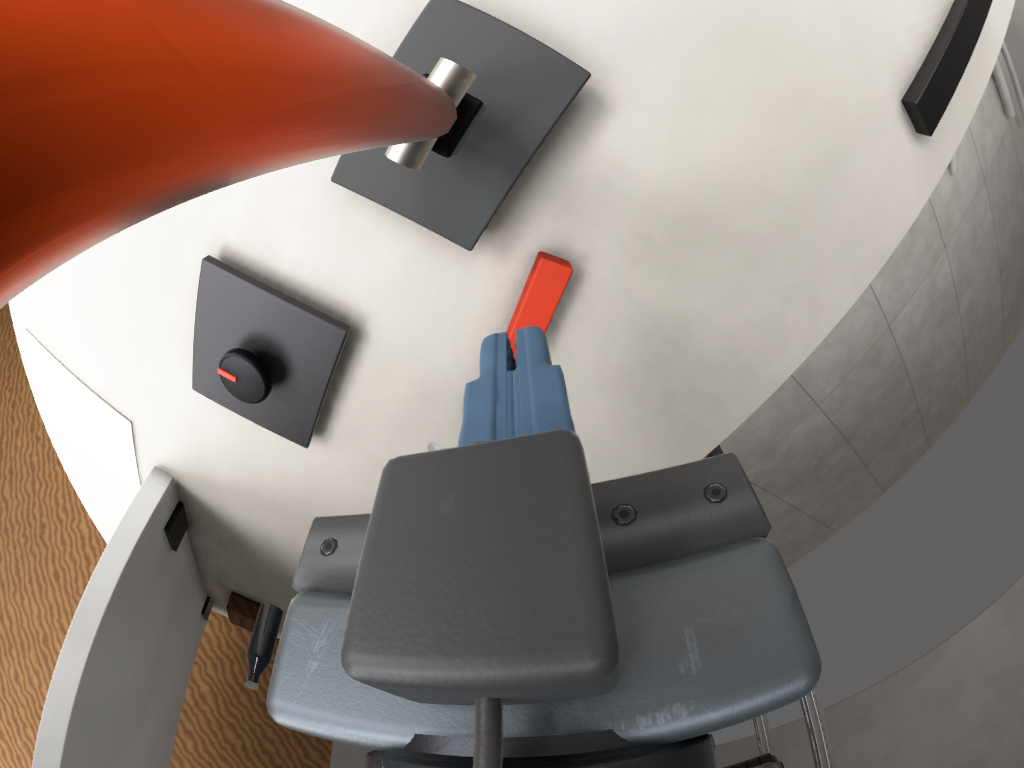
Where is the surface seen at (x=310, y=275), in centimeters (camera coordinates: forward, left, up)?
(26.0, 15.2, 8.2)

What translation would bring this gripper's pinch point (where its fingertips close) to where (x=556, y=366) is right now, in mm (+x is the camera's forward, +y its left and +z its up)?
(-35, -11, -5)

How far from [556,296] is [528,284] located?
0.067ft

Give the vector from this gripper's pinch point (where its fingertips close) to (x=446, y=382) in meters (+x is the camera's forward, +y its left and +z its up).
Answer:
(0.164, 0.057, -0.009)

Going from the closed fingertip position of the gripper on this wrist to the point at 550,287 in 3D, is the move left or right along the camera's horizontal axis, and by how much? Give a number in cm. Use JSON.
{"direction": "right", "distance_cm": 2.3}

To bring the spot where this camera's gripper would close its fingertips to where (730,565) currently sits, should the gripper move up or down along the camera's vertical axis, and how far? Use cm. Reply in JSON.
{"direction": "down", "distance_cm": 3.9}

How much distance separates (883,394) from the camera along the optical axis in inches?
62.92

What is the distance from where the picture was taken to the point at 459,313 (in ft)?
0.93

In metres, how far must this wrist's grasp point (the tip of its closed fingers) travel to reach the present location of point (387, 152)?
0.10

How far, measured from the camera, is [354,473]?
39.2 centimetres

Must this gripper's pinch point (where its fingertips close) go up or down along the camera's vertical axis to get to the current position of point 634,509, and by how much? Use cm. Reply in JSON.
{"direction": "down", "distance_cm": 3.3}

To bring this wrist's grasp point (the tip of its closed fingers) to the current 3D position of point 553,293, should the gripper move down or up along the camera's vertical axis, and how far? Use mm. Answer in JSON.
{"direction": "up", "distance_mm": 51}

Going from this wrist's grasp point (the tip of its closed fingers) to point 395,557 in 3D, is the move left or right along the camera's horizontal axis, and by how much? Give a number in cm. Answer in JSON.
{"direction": "left", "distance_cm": 1.7}

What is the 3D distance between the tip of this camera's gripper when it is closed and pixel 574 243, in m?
0.14

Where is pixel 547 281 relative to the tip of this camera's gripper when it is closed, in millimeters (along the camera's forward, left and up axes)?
(94, -21, 58)

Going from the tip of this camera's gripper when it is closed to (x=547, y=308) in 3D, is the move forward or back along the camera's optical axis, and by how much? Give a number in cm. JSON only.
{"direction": "forward", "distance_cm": 10.6}

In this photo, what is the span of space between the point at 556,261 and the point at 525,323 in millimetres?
49

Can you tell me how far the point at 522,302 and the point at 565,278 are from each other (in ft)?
0.11

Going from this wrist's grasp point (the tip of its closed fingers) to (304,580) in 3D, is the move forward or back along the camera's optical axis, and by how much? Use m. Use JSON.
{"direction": "back", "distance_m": 0.092}

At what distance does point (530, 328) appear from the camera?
14.6cm
